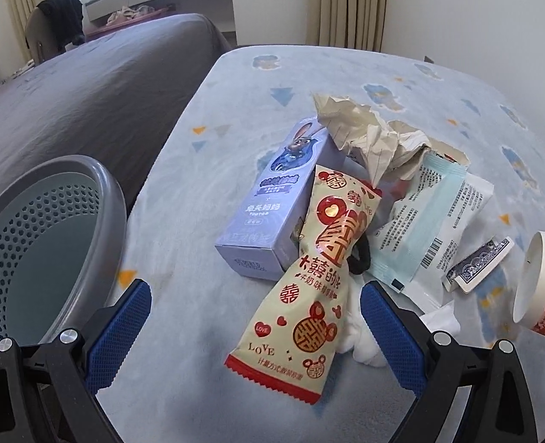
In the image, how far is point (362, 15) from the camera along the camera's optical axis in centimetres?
124.8

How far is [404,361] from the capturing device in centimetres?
7.1

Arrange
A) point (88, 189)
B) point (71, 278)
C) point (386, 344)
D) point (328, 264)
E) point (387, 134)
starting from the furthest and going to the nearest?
point (71, 278), point (88, 189), point (387, 134), point (328, 264), point (386, 344)

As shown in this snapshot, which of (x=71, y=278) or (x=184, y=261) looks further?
(x=71, y=278)

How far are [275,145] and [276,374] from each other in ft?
0.66

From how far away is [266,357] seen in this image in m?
0.10

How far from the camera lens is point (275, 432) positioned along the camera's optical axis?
107 millimetres

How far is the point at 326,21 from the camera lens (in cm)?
133.2

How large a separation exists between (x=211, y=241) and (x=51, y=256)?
0.999ft

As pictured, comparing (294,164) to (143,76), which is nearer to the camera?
(294,164)

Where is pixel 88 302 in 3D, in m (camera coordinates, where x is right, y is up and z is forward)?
(-0.119, -0.055, 0.134)

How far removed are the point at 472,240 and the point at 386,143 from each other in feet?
0.41

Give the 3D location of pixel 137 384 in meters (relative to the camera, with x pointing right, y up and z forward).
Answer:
(-0.078, -0.099, 0.118)

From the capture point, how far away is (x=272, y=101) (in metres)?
0.30

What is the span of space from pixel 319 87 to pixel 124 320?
357 millimetres

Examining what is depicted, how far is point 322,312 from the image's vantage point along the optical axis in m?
0.11

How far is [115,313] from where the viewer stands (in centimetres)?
7.7

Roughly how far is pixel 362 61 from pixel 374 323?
1.588 ft

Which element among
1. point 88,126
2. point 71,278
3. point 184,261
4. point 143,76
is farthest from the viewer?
point 143,76

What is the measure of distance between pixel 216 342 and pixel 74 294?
98 mm

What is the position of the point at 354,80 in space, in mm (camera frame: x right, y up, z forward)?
(131, 217, 351)

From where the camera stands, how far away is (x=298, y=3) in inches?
52.46

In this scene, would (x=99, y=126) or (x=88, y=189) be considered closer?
(x=88, y=189)
